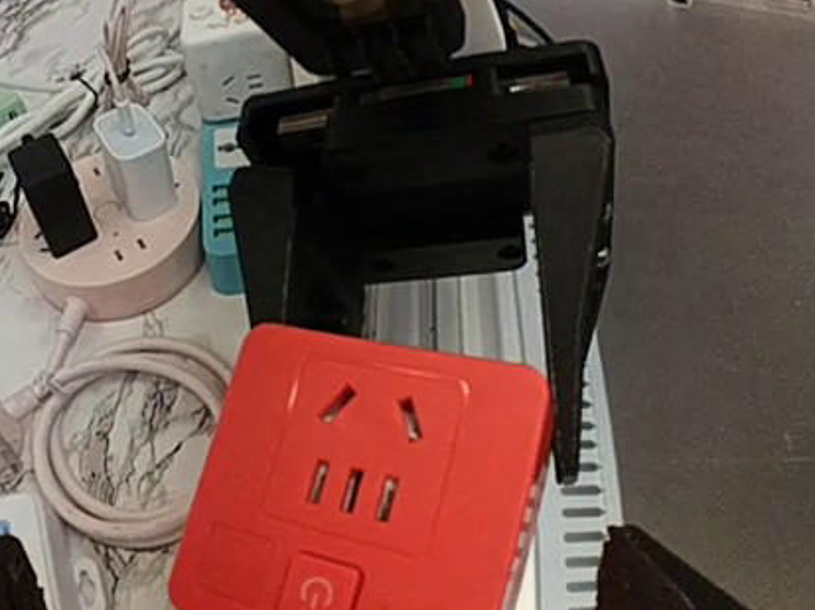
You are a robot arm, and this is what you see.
Input: Sweeping right in the camera image, does the gripper travel away from or toward the white adapter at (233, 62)?
1) toward
2) away from
Output: 2) away from
Input: Which side edge of the frame is the white adapter farthest from: right or left?
1) left
2) right
Output: 2) right
Input: Suppose a depth-based mist overlay is applied to the picture. Which of the white adapter or the red cube-shaped plastic socket block at (362, 524) would be hidden more by the mist?
1) the white adapter
2) the red cube-shaped plastic socket block
Output: 1) the white adapter
Input: Looking from the bottom of the picture upward, is the white adapter seen later than the red cube-shaped plastic socket block at (362, 524)?
1) no
2) yes
Output: 2) yes
Input: Assuming the white adapter and the red cube-shaped plastic socket block at (362, 524) were identical in real size, which would cover more pixels, the white adapter or the red cube-shaped plastic socket block at (362, 524)?
1) the white adapter
2) the red cube-shaped plastic socket block
Output: 2) the red cube-shaped plastic socket block
